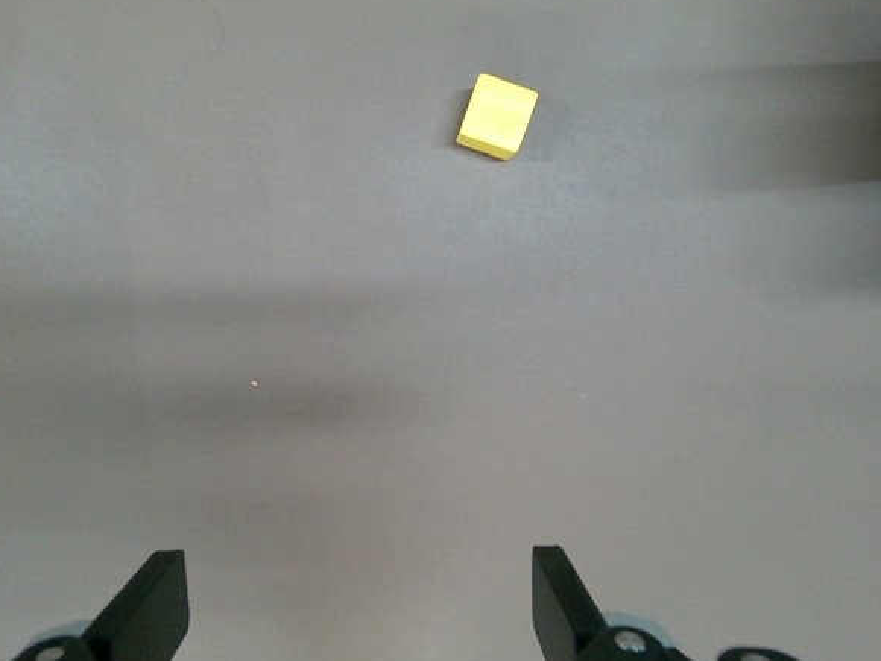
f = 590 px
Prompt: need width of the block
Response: 2.0 inches

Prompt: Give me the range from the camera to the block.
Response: 18.0 inches

